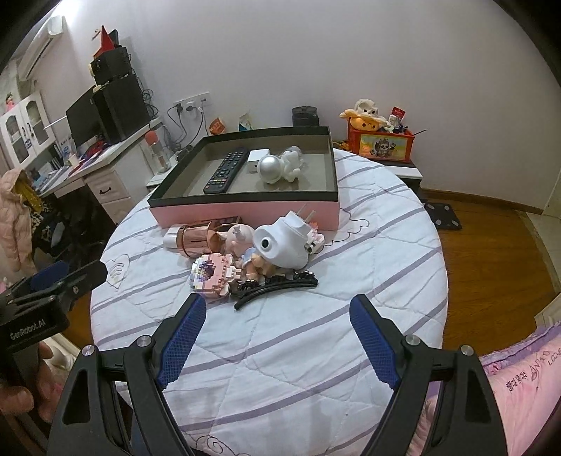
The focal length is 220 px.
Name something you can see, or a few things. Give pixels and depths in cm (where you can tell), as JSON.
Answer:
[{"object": "black hair clip", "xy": [276, 286], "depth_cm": 22.4}, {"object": "red toy box", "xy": [380, 145], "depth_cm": 89.5}, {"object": "pink quilt", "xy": [518, 386]}, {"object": "black remote", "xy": [226, 171], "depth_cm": 38.3}, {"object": "pink brick model", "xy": [210, 274], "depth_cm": 23.5}, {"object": "rose-gold cylinder", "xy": [196, 239], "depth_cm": 25.0}]

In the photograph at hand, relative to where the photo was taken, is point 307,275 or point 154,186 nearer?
point 307,275

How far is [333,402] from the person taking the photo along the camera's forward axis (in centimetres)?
14.2

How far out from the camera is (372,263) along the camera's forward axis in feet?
0.76

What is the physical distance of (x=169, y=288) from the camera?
246mm

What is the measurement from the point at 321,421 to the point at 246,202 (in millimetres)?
252

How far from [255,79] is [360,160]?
93.1 centimetres

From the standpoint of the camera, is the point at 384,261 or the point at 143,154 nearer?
the point at 384,261

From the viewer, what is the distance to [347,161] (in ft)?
1.26

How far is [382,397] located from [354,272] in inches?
5.48

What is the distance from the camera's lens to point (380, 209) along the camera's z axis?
28.5cm

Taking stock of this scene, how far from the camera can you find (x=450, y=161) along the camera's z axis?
1049 millimetres

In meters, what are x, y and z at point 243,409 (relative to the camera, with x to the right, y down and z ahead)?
(-0.029, 0.149, 0.146)

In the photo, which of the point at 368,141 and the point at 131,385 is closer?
the point at 131,385

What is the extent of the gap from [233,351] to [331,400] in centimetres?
10.3

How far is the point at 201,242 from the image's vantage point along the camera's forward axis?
9.79 inches

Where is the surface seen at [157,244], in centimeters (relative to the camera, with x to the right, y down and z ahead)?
(-18.6, 0.6, 30.3)

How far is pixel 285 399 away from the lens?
151mm
